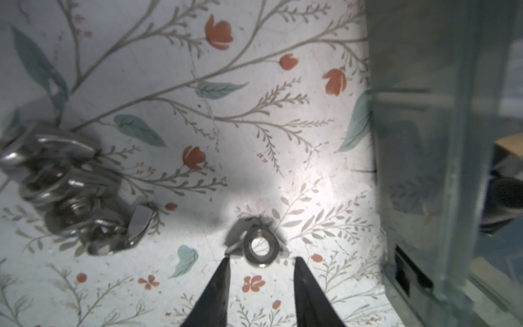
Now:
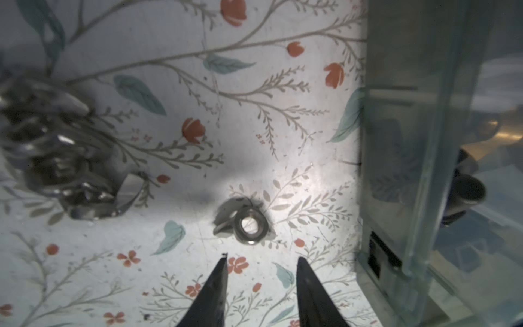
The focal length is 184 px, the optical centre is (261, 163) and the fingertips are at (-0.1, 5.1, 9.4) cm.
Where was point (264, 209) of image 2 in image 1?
[274, 227]
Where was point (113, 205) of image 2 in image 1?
[125, 237]
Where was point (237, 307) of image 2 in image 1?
[258, 324]
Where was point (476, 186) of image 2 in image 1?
[521, 192]
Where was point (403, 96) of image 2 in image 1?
[416, 99]
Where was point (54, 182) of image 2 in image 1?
[71, 222]
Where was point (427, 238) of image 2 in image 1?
[461, 254]
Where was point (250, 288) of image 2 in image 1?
[269, 305]
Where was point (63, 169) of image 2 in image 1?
[81, 207]
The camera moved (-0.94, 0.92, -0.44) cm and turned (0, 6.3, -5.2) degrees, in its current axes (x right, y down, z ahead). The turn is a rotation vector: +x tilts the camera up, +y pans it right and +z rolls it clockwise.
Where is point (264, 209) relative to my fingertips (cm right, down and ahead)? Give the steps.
In image 1: (274, 227)
Lens distortion: small
With the camera's turn undone = (274, 227) rotated by (0, -6.3, 5.2) degrees = (248, 227)
Disparity in y = 227 − 209 = 18 px
Pixels from centre = 227 − 163 = 64 px
Depth = (focal length × move down − pixels from centre × move ahead) ÷ disparity = (184 × 0.92 − 64 × (-0.44)) ÷ 18 = (169.28 − (-28.16)) ÷ 18 = 197.44 ÷ 18 = 11.0 cm
Right of the camera ≈ 0.2 cm
Down from the camera ≈ 2.5 cm
From the fingertips = (right, down, depth) − fingertips = (0.2, 2.5, 11.0) − (-0.1, 5.1, 9.4) = (0.3, -2.6, 1.6) cm
Between the fingers? no
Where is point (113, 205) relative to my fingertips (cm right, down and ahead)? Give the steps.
In image 1: (125, 237)
Lens distortion: small
With the camera's turn undone = (125, 237) rotated by (0, -6.3, 5.2) degrees = (84, 229)
Disparity in x = 84 − 113 = -29 px
Pixels from centre = 84 − 261 = -177 px
Depth = (focal length × move right − pixels from centre × move ahead) ÷ disparity = (184 × (-0.94) − (-177) × (-0.44)) ÷ (-29) = (-172.96 − 77.88) ÷ (-29) = -250.84 ÷ (-29) = 8.6 cm
Right of the camera ≈ -7.0 cm
Down from the camera ≈ 1.8 cm
From the fingertips = (right, down, depth) − fingertips = (-7.0, 1.8, 8.6) − (-0.1, 5.1, 9.4) = (-6.9, -3.3, -0.8) cm
Between the fingers? no
